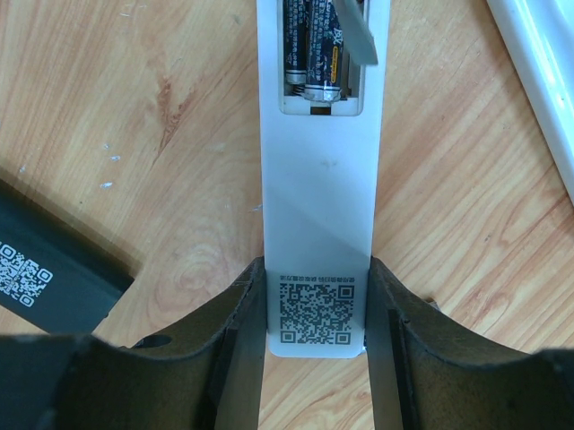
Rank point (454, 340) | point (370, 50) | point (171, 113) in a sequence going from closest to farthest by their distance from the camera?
1. point (454, 340)
2. point (370, 50)
3. point (171, 113)

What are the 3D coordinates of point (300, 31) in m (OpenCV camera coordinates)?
(0.004, -0.049, 0.103)

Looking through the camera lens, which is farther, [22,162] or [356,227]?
[22,162]

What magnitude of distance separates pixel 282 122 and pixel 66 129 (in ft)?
0.260

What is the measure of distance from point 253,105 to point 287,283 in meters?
0.061

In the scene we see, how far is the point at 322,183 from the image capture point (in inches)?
4.54

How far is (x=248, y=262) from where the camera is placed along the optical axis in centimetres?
15.2

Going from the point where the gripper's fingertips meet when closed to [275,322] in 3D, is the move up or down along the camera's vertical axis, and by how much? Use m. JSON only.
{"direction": "down", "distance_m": 0.018}

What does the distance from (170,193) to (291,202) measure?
0.051 m

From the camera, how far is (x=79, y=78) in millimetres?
133

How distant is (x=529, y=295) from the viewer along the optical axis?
0.149m

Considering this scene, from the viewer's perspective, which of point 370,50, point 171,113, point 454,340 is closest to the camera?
point 454,340

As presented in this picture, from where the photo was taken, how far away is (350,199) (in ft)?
0.382

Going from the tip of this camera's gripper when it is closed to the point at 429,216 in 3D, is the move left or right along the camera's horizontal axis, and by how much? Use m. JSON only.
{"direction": "right", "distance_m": 0.041}

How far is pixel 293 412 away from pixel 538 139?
15.4cm

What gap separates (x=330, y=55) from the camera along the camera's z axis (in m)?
0.103

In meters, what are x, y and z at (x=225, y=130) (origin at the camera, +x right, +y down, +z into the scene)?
(-0.021, -0.029, 0.135)

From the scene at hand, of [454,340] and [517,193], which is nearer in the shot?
[454,340]

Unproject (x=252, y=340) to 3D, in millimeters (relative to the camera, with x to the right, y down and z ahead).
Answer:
(-8, 31, 95)

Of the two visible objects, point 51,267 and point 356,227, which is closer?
point 356,227

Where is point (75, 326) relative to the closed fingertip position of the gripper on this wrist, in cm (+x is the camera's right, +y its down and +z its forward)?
(-9.0, 2.3, 0.1)

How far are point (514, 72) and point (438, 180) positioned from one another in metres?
0.043

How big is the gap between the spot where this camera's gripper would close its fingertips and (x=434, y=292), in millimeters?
49

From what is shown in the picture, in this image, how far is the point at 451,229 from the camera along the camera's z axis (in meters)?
0.142

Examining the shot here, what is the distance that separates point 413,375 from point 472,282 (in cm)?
9.7

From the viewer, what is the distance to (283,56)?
0.105 metres

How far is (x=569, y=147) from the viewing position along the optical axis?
0.113 metres
